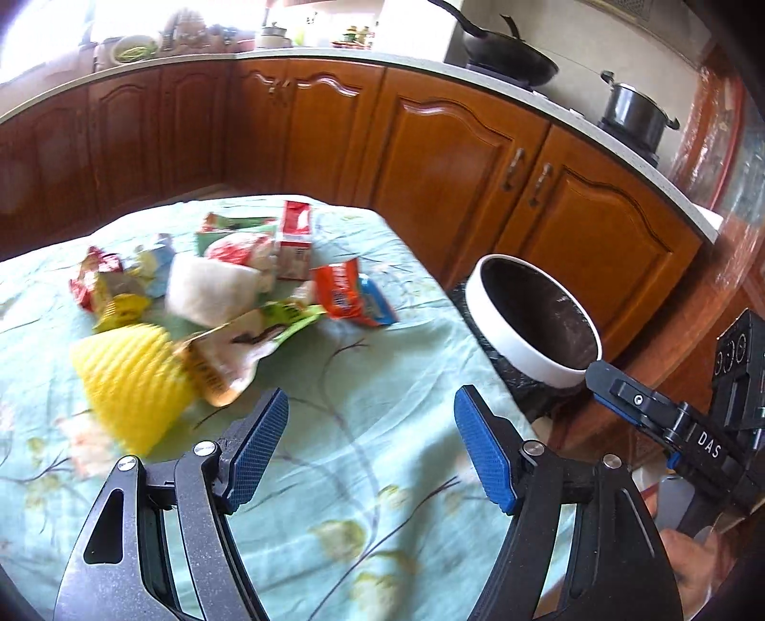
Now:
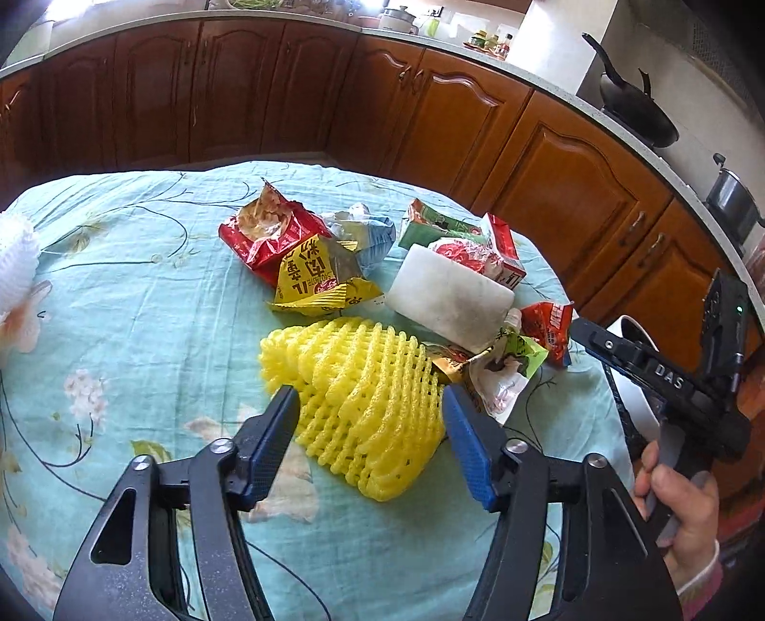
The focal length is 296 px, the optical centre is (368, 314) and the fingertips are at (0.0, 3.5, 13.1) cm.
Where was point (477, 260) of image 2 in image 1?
[243, 248]
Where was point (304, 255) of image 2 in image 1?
[97, 290]
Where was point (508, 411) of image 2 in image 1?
[248, 378]
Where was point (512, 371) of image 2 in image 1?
[266, 340]
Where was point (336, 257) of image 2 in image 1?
[118, 284]
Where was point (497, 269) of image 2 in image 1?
[267, 250]
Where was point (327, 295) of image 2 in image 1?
[108, 313]
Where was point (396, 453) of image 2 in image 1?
[126, 421]
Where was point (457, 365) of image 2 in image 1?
[186, 344]
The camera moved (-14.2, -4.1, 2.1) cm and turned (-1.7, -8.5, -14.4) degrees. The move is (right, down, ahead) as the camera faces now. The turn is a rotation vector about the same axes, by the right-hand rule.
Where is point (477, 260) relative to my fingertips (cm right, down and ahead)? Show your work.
Match in image 1: (243, 248)
Lens distortion: too large to triangulate
Estimated depth ≈ 22.2 cm
Right of the camera ≈ 8.7 cm
Down from the camera ≈ -4.3 cm
From the fingertips = (right, down, depth) − fingertips = (8.7, -4.3, 22.2) − (0.0, 3.5, 13.1) = (8.7, -7.8, 9.1) cm
Between the fingers? no
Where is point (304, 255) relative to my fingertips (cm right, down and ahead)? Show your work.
Match in image 1: (97, 290)
Lens distortion: too large to triangulate
Estimated depth ≈ 16.9 cm
Right of the camera = (x − centre x) × depth ÷ focal length = (304 − 368) × 16.9 ÷ 296 = -3.7 cm
Down from the camera = (y − centre y) × depth ÷ focal length = (255 − 314) × 16.9 ÷ 296 = -3.4 cm
From the fingertips = (right, down, depth) − fingertips = (-3.7, -3.4, 16.9) − (0.0, 3.5, 13.1) = (-3.7, -6.9, 3.8) cm
Between the fingers? no
